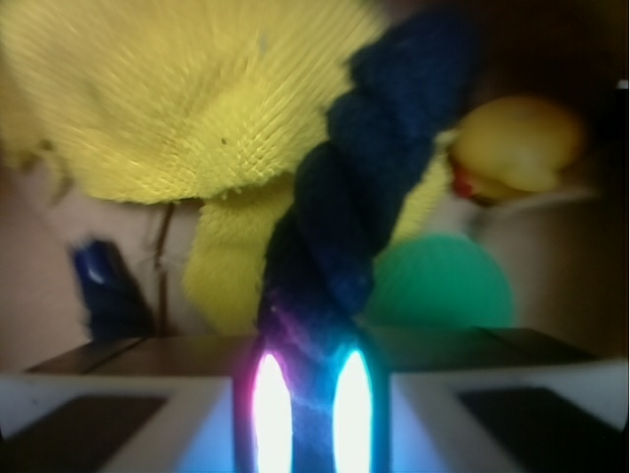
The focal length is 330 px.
- What is the distance between the camera and the point at [614, 248] in centimetres? Just the number.
= 11.5
- Please compute the straight-line distance between the green ball near [443, 280] and the yellow rubber duck near [516, 149]. [centimetres] Just the number.
= 4.9
- distance camera the yellow rubber duck near [516, 149]
[centimetres] Just the number.
= 10.1
- closer one? the point at [587, 253] / the green ball near [443, 280]
= green ball near [443, 280]
- What's the camera's distance to the point at [626, 281] in centimetres? Just the number.
= 11.2
- More than 20 cm between the camera and the point at [616, 288]? Yes or no?
= no
